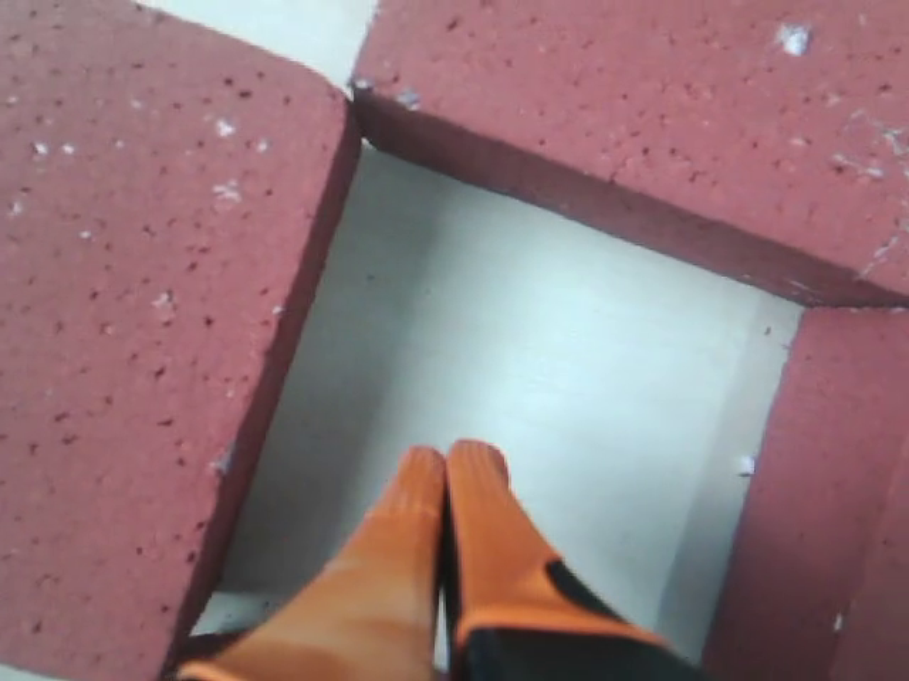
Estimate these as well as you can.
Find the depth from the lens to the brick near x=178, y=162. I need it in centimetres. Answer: around 12.8 centimetres
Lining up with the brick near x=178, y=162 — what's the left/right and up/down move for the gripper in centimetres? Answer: left by 4.9 centimetres, then up by 5.3 centimetres
